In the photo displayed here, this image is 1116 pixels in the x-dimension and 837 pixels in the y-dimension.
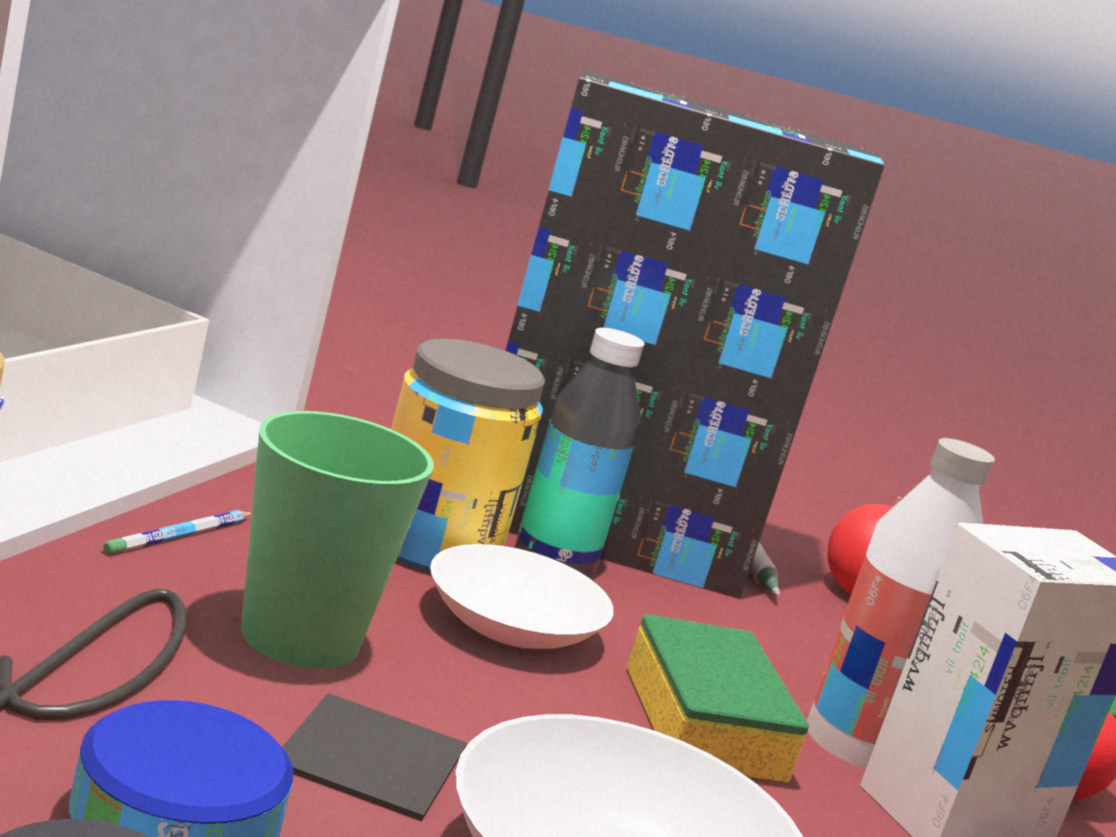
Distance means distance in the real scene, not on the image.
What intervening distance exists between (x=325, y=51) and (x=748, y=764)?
20.04 inches

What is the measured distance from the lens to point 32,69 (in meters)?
1.10

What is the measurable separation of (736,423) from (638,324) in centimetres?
8.8

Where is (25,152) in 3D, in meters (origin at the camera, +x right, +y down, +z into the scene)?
(-0.366, -0.183, 1.116)

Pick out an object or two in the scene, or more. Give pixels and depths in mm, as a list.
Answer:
- box (704, 299): 994 mm
- cup (325, 532): 778 mm

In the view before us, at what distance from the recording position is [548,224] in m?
0.99

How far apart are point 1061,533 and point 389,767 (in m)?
0.36

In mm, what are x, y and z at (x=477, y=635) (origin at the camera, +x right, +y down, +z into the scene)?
(-45, 120, 898)

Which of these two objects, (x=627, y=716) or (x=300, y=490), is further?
(x=627, y=716)

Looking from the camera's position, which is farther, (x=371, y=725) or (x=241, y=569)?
(x=241, y=569)

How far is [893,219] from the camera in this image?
2.94 meters

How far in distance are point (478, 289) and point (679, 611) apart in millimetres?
692

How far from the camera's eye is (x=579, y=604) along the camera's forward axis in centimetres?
94.0

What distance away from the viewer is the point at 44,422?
939mm

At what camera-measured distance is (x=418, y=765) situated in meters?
0.75

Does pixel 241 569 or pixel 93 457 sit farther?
pixel 93 457

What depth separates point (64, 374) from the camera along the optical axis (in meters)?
0.94

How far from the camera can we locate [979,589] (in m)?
0.79
